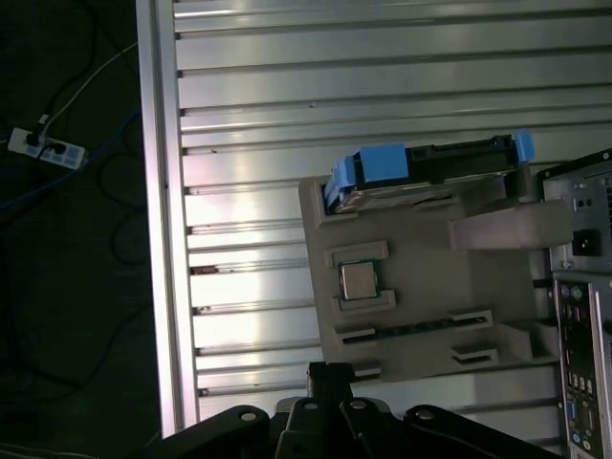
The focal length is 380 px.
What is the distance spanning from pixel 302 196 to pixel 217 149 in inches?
3.95

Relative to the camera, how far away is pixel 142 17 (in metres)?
0.38

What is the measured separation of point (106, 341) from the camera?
1182 mm

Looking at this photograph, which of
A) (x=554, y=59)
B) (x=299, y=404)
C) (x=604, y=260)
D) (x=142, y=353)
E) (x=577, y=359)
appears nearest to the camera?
(x=299, y=404)

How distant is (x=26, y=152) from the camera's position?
1.19 metres

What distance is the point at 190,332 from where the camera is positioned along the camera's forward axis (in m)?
0.37

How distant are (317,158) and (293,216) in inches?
2.52

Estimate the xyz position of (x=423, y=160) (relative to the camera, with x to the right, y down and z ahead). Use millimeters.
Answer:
(71, -45, 226)

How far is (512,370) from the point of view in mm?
376

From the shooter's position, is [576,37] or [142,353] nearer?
[576,37]

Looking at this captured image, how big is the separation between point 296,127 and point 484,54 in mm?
212

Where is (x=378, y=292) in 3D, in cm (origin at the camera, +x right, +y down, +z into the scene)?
(7.0, 5.4, 35.9)

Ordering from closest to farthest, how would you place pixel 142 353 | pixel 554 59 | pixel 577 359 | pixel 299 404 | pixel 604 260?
pixel 299 404 → pixel 604 260 → pixel 577 359 → pixel 554 59 → pixel 142 353

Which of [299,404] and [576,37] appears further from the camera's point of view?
[576,37]

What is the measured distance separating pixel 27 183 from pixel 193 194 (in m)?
1.13

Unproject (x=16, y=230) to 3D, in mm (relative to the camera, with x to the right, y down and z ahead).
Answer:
(-911, -13, 1185)

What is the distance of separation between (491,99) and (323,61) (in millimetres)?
178

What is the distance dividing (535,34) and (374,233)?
27.3 cm

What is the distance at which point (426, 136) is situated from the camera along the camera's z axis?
0.39 meters

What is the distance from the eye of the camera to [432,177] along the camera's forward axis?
0.23m

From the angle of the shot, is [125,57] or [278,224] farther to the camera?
[125,57]

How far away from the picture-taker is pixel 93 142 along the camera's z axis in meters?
1.21

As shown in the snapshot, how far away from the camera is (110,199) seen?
119.9 cm
